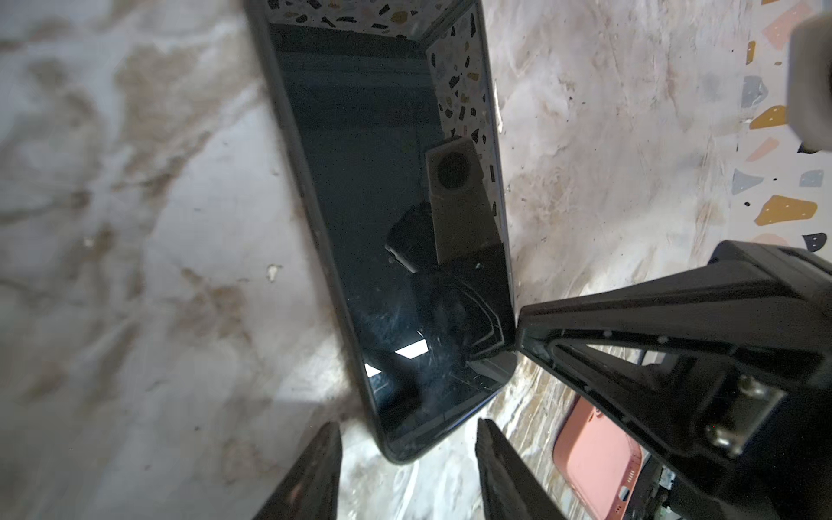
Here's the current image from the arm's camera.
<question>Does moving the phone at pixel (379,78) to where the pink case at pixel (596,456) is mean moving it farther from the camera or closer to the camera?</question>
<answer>Farther.</answer>
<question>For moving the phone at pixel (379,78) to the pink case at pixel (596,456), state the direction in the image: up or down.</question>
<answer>Down.</answer>
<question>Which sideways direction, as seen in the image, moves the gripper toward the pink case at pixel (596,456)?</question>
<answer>Right.</answer>
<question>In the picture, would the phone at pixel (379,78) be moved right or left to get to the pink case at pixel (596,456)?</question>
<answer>Right.</answer>
